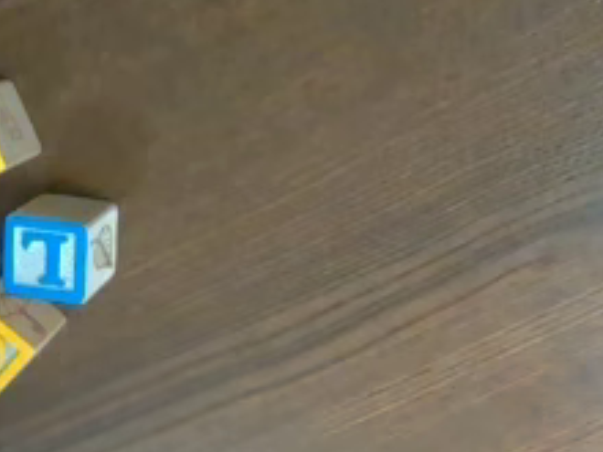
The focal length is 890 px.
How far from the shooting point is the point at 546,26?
0.308 m

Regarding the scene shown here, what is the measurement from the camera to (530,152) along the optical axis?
1.060ft

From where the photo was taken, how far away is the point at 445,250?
1.113ft

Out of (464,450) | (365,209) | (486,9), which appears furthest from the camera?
(464,450)

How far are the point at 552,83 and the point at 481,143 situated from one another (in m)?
0.034

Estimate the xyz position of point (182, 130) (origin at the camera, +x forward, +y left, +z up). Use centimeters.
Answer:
(34.1, 4.4, 3.7)

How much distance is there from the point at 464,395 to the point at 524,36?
14.4 cm

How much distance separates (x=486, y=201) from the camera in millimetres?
331

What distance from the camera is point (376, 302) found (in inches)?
13.77

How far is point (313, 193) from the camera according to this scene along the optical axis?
13.41 inches

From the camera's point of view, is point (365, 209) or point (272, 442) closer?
point (365, 209)

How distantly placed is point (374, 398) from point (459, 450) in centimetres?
4.1

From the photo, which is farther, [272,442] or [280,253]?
[272,442]

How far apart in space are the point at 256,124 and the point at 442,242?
8.3 centimetres

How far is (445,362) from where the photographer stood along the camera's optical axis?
0.353 m

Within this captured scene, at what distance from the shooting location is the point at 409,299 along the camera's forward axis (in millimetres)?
347

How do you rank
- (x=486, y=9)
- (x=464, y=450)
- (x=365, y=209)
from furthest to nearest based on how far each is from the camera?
(x=464, y=450) → (x=365, y=209) → (x=486, y=9)

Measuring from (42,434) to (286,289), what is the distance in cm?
12.2

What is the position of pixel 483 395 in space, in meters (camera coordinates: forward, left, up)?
(0.355, -0.073, -0.067)

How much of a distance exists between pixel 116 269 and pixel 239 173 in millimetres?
64

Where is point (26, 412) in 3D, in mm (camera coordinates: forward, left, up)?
(387, 111, -75)

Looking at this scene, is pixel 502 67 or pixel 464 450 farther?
pixel 464 450

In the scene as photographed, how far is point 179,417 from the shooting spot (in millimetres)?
377
